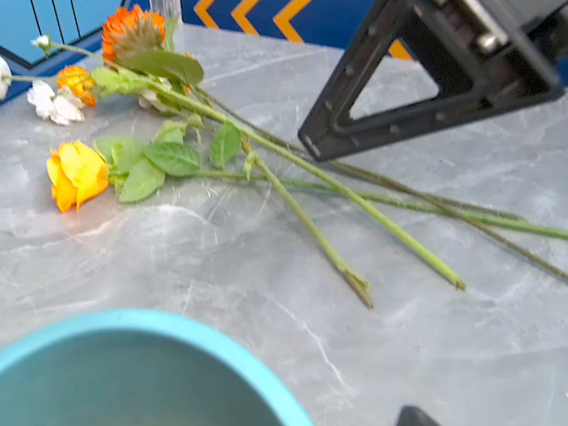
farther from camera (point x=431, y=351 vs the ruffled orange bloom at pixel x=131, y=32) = the ruffled orange bloom at pixel x=131, y=32
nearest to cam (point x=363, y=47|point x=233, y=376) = point x=233, y=376
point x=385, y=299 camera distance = 371 millimeters
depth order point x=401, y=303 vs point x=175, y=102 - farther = point x=175, y=102
